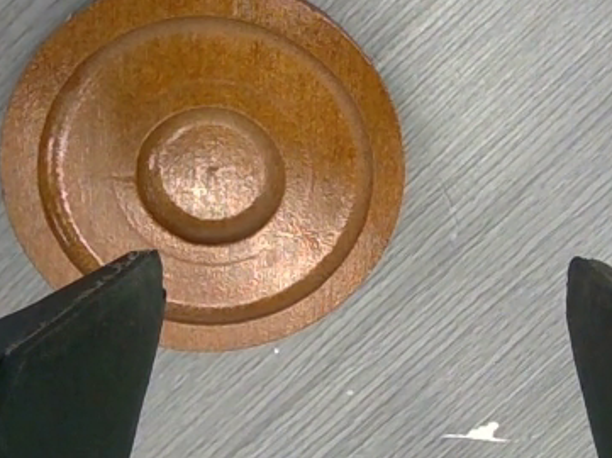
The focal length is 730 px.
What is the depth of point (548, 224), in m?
0.239
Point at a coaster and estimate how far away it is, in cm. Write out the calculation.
Pixel: (202, 146)
Edges: (30, 60), (380, 254)
Apparent span = √((380 − 30)² + (254 − 60)²) = 400 px
Physical span ≈ 11.0 cm
Depth = focal length × physical span / apparent span = 730 × 11.0 / 400 = 20.1 cm
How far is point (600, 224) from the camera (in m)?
0.242
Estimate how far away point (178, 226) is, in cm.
20.9
